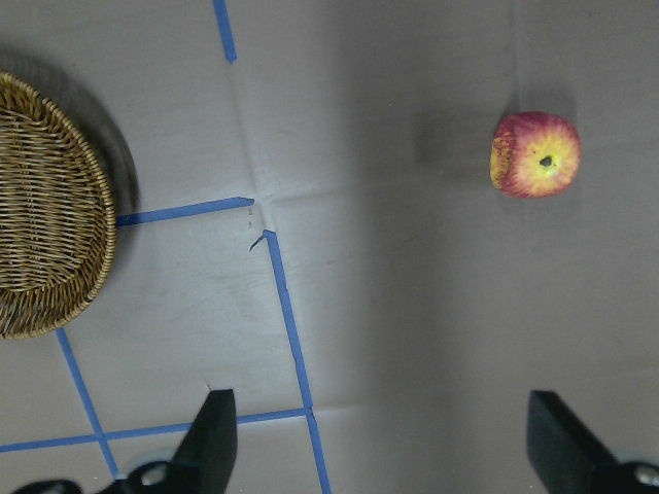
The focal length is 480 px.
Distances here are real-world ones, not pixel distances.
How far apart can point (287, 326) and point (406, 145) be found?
21.3cm

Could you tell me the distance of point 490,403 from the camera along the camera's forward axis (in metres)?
0.512

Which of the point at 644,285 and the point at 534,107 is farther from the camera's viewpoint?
the point at 644,285

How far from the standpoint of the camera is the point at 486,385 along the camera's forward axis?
19.87 inches

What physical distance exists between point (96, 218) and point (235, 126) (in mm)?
155

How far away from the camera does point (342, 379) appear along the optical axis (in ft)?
1.660

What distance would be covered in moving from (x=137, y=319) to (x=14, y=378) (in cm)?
16.1

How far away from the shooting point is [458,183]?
432 mm

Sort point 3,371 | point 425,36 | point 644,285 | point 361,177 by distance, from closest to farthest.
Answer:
point 425,36 < point 361,177 < point 644,285 < point 3,371

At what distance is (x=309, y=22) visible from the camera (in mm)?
389

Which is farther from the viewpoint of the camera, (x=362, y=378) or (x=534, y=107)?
(x=362, y=378)

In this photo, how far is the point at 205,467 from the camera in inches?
4.20

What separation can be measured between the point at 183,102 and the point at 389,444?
0.410 metres

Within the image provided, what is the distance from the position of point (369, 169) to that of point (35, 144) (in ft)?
0.973

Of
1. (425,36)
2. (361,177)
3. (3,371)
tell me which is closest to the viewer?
(425,36)

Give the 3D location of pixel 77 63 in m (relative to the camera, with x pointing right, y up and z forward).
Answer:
(-0.220, 0.155, 0.403)

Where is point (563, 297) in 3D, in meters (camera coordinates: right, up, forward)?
(0.220, -0.050, 0.469)

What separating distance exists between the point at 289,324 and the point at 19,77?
32.5cm

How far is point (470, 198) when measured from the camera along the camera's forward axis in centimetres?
43.7

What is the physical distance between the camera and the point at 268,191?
43.9 cm

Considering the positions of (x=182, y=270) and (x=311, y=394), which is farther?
(x=311, y=394)

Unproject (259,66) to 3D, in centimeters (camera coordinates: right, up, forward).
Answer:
(-6.6, 15.1, 40.2)

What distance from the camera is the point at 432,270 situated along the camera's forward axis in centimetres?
46.2
